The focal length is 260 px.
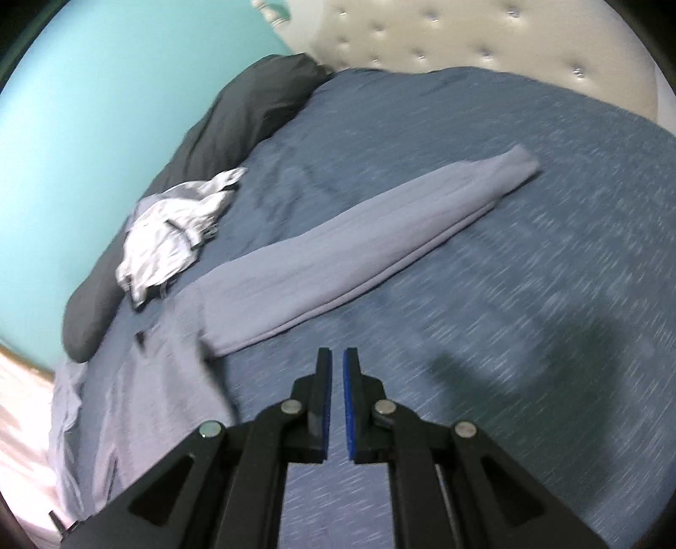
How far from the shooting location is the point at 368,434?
7.1 centimetres

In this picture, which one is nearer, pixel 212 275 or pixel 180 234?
pixel 212 275

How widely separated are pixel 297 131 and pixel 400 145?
0.435m

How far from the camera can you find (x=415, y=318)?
0.209 metres

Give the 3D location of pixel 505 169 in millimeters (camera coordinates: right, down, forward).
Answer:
(165, -115, 191)

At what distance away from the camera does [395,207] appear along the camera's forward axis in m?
0.262

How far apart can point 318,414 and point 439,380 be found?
128 mm

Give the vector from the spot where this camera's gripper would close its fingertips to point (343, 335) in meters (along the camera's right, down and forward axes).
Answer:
(0.007, 0.007, 0.114)

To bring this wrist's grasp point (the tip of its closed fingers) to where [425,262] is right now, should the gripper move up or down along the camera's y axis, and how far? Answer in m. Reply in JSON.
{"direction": "up", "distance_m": 0.061}

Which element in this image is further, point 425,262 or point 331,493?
point 425,262

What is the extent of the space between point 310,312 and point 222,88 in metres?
1.072

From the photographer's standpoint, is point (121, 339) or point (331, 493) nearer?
point (331, 493)

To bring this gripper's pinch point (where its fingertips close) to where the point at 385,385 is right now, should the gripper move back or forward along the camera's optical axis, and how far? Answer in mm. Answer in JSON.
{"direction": "forward", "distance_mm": 66}

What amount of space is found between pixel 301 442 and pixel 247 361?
0.845ft

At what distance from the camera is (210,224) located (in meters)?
0.594

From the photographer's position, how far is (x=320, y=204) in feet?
1.243

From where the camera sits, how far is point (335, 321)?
0.256m

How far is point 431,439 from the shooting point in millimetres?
66

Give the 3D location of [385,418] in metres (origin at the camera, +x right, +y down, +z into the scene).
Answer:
(0.016, 0.040, 0.073)

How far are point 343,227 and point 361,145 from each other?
214mm

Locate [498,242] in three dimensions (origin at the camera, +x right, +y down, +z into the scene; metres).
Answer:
(0.143, -0.041, 0.191)

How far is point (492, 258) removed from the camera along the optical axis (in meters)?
0.189

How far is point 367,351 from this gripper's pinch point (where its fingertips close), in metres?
0.097

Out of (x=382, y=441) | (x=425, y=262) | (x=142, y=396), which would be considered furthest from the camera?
(x=142, y=396)

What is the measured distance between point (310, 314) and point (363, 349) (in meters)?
0.077

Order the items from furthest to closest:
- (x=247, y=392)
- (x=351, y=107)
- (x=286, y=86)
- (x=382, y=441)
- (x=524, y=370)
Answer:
(x=286, y=86), (x=351, y=107), (x=247, y=392), (x=524, y=370), (x=382, y=441)

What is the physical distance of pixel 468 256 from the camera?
0.669ft
